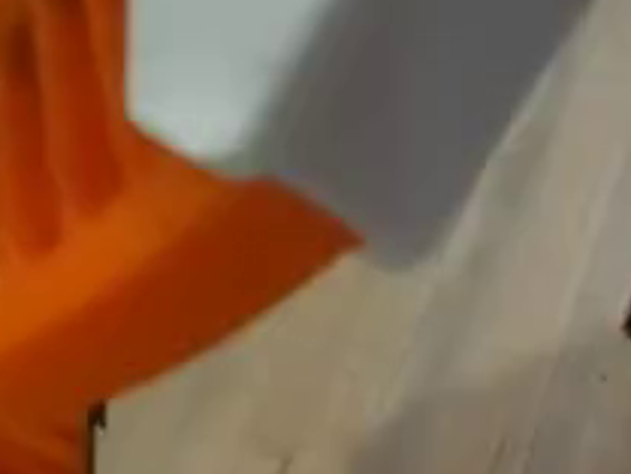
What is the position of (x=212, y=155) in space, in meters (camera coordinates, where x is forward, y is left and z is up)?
(0.098, 0.009, 0.007)

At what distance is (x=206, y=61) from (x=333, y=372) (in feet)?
1.090

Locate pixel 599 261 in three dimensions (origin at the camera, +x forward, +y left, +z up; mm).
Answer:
(506, -120, -11)

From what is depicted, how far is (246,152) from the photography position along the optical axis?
9.8 centimetres

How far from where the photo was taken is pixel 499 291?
0.479 meters

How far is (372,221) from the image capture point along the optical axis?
11.5cm

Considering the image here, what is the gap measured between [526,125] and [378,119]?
1.629 feet

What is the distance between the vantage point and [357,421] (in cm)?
40.6

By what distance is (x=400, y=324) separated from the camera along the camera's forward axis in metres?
0.451

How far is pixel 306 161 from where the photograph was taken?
103 mm

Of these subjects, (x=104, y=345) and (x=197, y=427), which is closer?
(x=104, y=345)

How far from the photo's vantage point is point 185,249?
0.108 meters

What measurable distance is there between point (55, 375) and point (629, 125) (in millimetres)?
526

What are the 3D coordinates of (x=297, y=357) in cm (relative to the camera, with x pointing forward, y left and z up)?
(42.7, 0.8, -4.6)

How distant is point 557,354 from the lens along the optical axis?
0.453 meters

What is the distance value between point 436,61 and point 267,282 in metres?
0.028

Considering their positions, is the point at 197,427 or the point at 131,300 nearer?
the point at 131,300

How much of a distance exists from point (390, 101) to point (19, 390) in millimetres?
50

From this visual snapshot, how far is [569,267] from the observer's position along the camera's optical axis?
49.9 cm

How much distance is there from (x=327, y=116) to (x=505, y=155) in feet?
1.548
